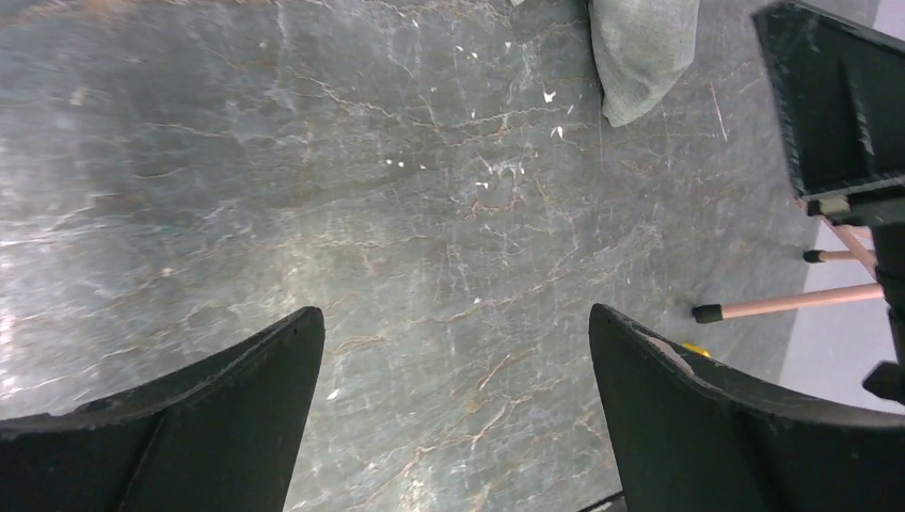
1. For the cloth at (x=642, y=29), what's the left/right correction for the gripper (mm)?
right by 109
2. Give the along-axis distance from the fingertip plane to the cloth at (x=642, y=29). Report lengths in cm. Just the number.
18.8
